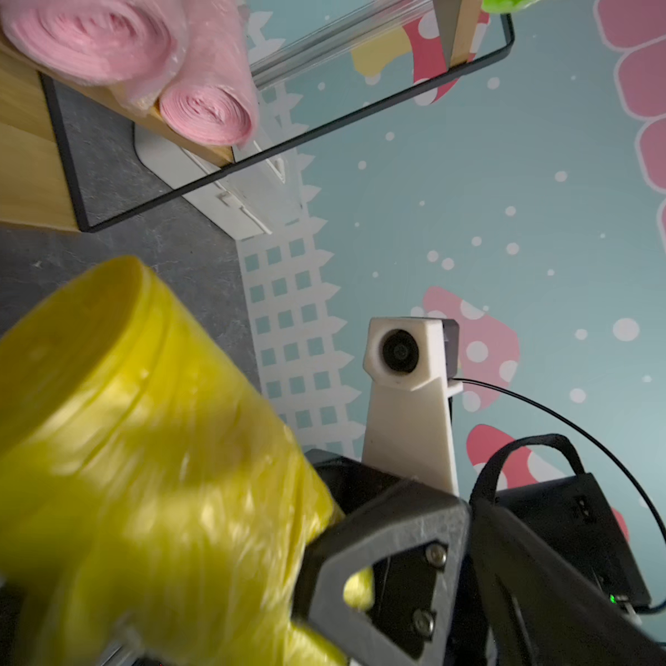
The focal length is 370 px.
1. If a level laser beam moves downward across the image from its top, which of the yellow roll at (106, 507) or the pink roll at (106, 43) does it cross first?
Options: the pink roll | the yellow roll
the pink roll
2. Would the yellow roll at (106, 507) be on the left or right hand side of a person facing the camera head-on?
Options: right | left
right
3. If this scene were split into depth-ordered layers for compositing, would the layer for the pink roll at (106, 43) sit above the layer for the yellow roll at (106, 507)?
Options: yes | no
no
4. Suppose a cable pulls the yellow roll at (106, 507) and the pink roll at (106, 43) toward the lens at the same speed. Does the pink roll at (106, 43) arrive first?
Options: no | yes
no
